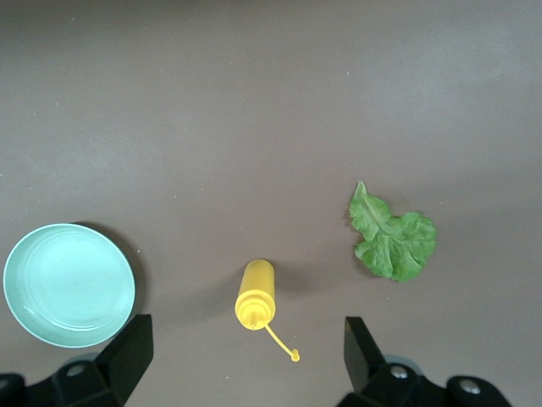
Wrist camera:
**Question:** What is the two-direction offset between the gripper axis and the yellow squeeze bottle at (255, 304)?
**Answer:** Go 8 millimetres left and 77 millimetres down.

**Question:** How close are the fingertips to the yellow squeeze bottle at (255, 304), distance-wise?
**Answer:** About 215 millimetres straight-line.

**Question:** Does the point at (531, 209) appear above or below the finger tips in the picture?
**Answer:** In the picture, the point at (531, 209) is above the finger tips.

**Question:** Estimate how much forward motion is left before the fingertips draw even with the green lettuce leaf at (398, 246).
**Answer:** Approximately 340 millimetres.

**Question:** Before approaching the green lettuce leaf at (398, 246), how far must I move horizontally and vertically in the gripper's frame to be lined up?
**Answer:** It's 209 millimetres right and 45 millimetres down in the gripper's frame.

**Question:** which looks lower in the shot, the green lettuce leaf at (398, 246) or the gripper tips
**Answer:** The gripper tips are lower in the shot.

